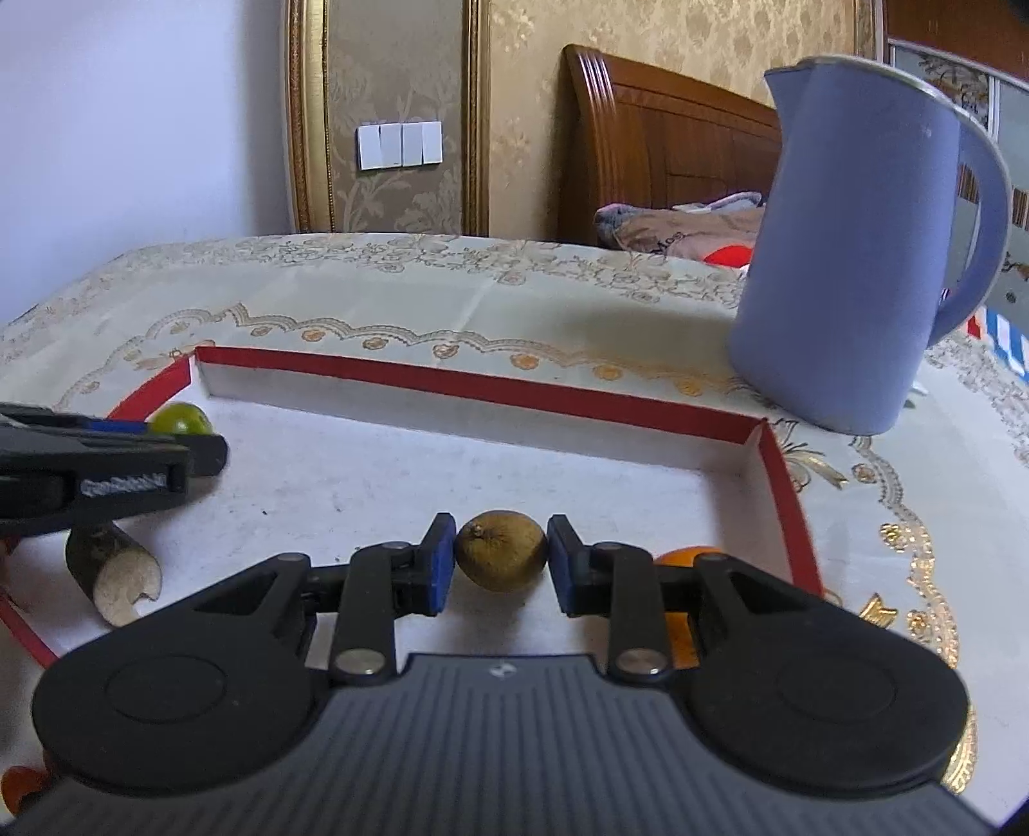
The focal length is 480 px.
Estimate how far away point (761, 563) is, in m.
0.169
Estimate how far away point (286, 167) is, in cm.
76.1
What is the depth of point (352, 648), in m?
0.060
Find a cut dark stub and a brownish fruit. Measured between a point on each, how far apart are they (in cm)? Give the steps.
Cut dark stub: at (113, 573), depth ≈ 12.5 cm
Brownish fruit: at (500, 550), depth ≈ 13.1 cm
Offset in the image plane ≈ 14.4 cm
Depth offset = 13.1 − 12.5 = 0.6 cm
Total distance = √(offset in the image plane² + depth offset²) = √(14.4² + 0.6²) = 14.4 cm
